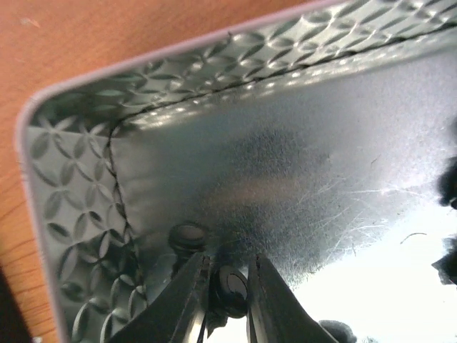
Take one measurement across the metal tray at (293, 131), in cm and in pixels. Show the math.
True size ~ 13.8 cm
Edge pixels: (23, 171), (450, 171)
Apparent size = 450 - 23 = 427 px
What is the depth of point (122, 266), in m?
0.11
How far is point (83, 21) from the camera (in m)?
0.12
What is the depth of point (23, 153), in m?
0.07
